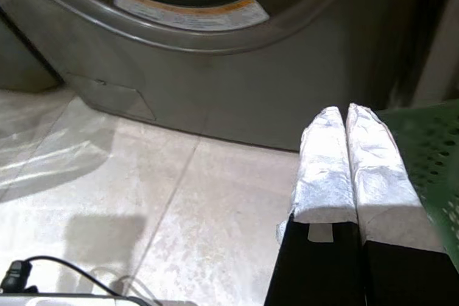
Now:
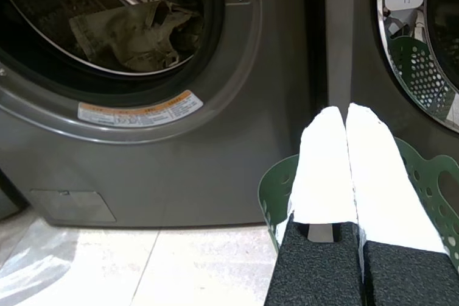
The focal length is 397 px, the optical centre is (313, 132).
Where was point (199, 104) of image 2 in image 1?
[264, 17]
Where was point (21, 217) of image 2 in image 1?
[60, 91]
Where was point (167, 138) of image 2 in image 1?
[218, 52]
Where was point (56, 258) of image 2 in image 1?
[93, 145]
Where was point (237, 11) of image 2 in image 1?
out of view
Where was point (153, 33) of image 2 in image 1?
out of view
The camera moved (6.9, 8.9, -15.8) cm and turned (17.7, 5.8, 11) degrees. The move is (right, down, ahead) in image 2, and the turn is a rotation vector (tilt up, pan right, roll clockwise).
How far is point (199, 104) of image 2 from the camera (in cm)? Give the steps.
Same point in image 1: (264, 17)
Lens distortion: small
Corrected for the turn = (264, 17) rotated by (-17.7, -5.8, -11) degrees = (216, 156)
Parallax in y = 156 - 104 = 52 px
Pixels from centre = 156 - 132 = 24 px
Depth = (focal length * move down - pixels from centre * move ahead) / parallax = (397 * 8.9 - 24 * (-15.8)) / 52 = (3533.3 - (-379.2)) / 52 = 3912.5 / 52 = 75.2 cm
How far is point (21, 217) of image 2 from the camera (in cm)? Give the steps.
Same point in image 1: (60, 91)
Lens distortion: small
Corrected for the turn = (60, 91) rotated by (-17.7, -5.8, -11) degrees = (-3, 276)
Parallax in y = 276 - 217 = 59 px
Pixels from centre = 276 - 132 = 144 px
Depth = (focal length * move down - pixels from centre * move ahead) / parallax = (397 * 8.9 - 144 * (-15.8)) / 59 = (3533.3 - (-2275.2)) / 59 = 5808.5 / 59 = 98.4 cm
